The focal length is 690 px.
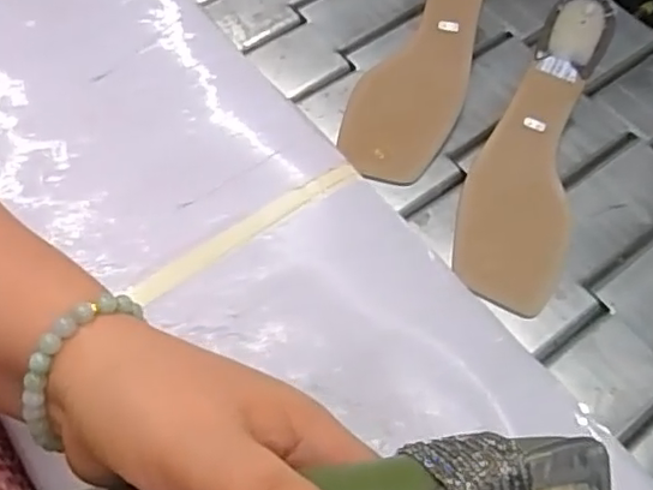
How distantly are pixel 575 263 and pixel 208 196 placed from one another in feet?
0.809

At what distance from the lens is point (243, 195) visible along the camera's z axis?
42.9 centimetres

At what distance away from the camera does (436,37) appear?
52.1cm

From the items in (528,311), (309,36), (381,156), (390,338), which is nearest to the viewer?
(390,338)

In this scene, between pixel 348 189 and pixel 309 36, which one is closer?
pixel 348 189

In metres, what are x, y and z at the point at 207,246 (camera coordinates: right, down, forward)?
(-0.071, 0.001, 0.407)

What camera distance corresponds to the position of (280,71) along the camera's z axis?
0.533 m

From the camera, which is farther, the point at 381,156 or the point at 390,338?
the point at 381,156

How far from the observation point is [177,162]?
17.43 inches

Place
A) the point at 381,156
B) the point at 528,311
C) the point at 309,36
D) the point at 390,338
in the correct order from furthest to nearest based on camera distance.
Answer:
the point at 309,36 > the point at 381,156 > the point at 528,311 > the point at 390,338

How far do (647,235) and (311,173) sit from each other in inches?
9.33

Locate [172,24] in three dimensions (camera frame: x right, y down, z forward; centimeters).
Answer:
(-11.2, -15.9, 48.8)

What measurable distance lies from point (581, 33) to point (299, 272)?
26.7 centimetres

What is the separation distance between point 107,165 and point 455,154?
24.7 cm

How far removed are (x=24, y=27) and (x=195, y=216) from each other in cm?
20.3

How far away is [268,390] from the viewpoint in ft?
0.769

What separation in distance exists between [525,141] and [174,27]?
0.266 metres

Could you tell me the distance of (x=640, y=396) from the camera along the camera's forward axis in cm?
42.5

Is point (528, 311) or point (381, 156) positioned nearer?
point (528, 311)

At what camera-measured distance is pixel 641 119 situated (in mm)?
529

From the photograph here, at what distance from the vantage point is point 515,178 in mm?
489

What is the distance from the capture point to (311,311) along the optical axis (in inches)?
15.82

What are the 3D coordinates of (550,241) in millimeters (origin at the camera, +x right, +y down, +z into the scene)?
(152, -2, 471)
